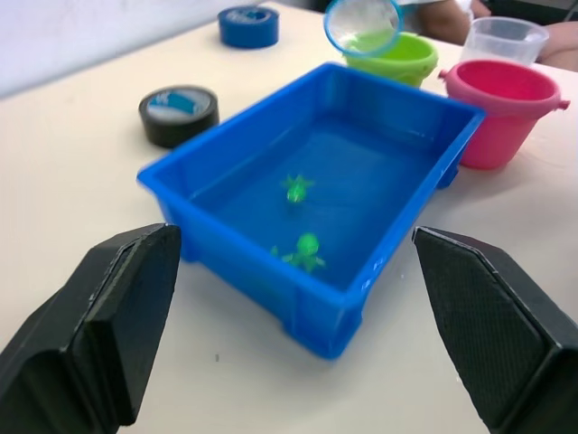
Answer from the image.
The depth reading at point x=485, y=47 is 17.4 inches.
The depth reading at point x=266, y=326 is 10.2 inches.
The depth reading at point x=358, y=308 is 8.2 inches.
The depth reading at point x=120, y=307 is 2.4 inches.
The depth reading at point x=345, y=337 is 9.2 inches.
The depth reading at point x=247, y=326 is 10.2 inches.
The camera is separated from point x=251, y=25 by 25.4 inches.
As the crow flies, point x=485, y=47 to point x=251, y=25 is 15.7 inches.
